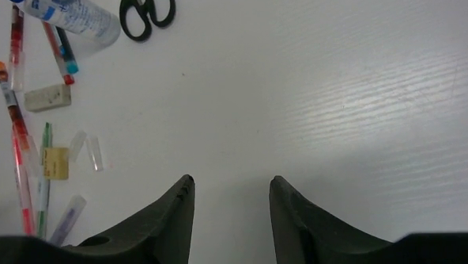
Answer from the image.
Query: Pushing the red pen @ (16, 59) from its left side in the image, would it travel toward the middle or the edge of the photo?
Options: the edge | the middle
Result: the middle
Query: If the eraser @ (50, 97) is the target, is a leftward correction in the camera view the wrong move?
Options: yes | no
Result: no
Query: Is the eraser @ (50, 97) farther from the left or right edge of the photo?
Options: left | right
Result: right
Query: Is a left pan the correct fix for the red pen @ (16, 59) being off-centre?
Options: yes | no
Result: yes
